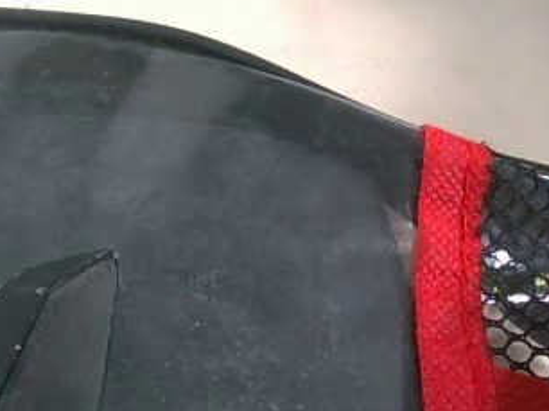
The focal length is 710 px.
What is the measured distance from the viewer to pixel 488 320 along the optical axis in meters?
0.115

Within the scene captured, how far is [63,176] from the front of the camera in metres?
0.130

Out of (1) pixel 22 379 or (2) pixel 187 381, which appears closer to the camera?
(1) pixel 22 379

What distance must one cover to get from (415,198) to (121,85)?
6.2 cm

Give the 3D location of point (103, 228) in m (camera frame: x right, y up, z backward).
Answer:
(-0.030, -0.004, -0.124)

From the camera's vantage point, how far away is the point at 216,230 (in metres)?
0.129

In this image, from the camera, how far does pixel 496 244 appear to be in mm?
126

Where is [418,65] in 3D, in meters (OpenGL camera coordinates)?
(0.035, 0.034, -0.174)

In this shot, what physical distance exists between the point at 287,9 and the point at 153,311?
0.098m

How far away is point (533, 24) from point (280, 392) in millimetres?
135

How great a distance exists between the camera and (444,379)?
109 mm

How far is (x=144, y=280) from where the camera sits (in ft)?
0.392

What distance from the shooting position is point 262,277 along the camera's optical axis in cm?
12.2

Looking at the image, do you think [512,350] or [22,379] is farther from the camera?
[512,350]

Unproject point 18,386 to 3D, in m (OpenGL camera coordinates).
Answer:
(-0.024, -0.017, -0.066)

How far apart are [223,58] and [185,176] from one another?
3.2 cm

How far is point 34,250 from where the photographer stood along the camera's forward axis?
0.388ft

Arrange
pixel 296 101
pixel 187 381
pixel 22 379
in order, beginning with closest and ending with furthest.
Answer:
pixel 22 379 → pixel 187 381 → pixel 296 101

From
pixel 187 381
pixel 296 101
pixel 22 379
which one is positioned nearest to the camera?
pixel 22 379

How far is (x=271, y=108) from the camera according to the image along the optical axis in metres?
0.146

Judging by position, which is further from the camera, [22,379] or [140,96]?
[140,96]

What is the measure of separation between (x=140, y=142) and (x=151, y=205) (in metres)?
0.015
